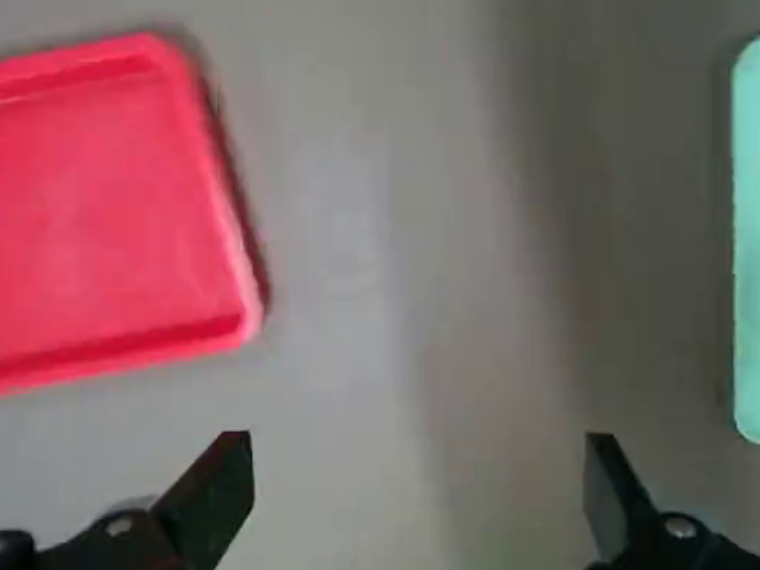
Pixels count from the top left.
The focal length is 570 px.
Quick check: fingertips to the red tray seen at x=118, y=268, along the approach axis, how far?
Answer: approximately 32.3 centimetres
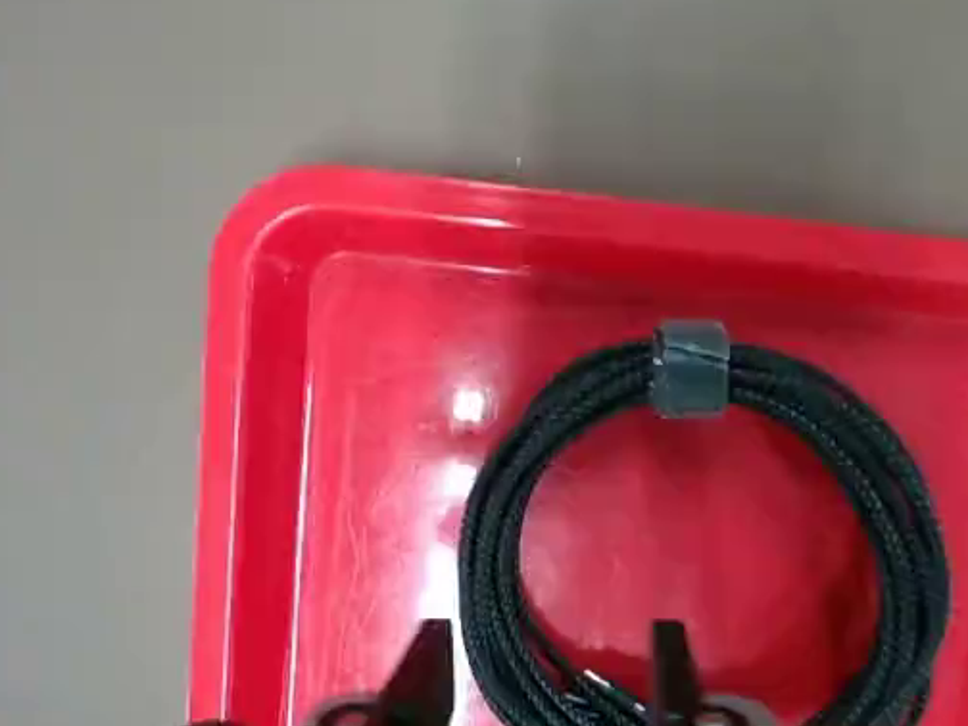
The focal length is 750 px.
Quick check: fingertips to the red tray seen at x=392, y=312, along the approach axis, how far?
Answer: approximately 12.3 centimetres
